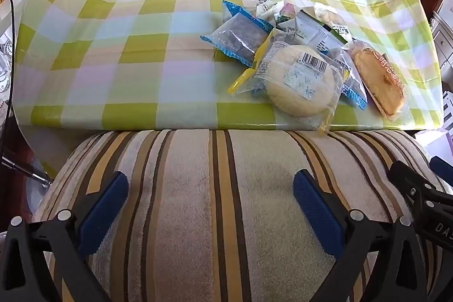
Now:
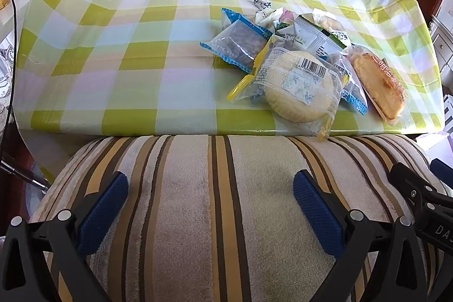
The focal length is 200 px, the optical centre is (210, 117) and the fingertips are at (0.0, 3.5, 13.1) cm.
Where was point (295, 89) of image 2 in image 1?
[296, 84]
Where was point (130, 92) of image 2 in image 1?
[130, 85]
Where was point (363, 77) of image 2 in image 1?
[364, 72]
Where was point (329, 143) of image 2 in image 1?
[329, 139]
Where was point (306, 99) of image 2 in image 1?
[307, 93]
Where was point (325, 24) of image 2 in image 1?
[326, 18]
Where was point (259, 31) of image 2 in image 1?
[260, 24]
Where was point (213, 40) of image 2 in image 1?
[213, 33]
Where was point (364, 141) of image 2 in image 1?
[364, 137]
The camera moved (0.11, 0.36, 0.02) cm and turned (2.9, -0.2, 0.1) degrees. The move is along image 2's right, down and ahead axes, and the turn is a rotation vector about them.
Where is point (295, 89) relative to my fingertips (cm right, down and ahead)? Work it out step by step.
Match in image 1: (296, 84)
Lens distortion: small
With the camera's turn undone = (296, 84) rotated by (-2.9, 0.2, -0.1) degrees = (296, 94)
Parallax in y = 94 − 89 = 5 px, too small to triangulate
Depth by eye ≈ 15.8 cm
Right of the camera ≈ 7.2 cm
Down from the camera ≈ -2.4 cm
From the fingertips = (right, down, depth) − fingertips = (7.2, -2.4, 15.8) − (0.0, 3.5, 13.1) = (7.2, -5.9, 2.7) cm
Would the fingertips close on that exact spot? no
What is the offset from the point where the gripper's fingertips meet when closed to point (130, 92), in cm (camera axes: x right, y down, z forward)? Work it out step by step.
Match in image 1: (130, 85)
Lens distortion: small
With the camera's turn undone = (130, 85) rotated by (-2.9, 0.2, -0.1) degrees = (131, 95)
Parallax in y = 95 − 92 = 3 px, too small to triangulate
Depth by eye ≈ 20.3 cm
Right of the camera ≈ -8.7 cm
Down from the camera ≈ -2.8 cm
From the fingertips = (right, down, depth) − fingertips = (-8.7, -2.8, 20.3) − (0.0, 3.5, 13.1) = (-8.7, -6.3, 7.2) cm
Would the fingertips close on that exact spot? no
